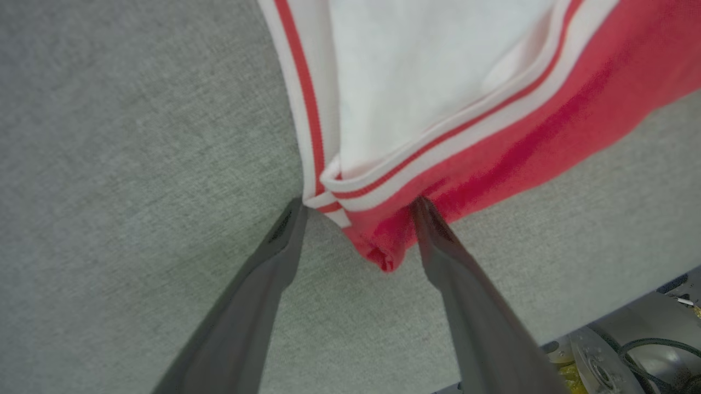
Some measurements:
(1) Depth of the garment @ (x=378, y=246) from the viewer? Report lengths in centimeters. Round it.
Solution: 10
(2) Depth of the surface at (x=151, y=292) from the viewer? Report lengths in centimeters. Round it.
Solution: 11
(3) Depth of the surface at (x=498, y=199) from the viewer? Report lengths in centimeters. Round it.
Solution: 10
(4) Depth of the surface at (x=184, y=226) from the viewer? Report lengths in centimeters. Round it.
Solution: 10
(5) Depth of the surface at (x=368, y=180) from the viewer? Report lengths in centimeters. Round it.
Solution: 9
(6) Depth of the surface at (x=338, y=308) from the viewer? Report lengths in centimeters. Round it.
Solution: 12
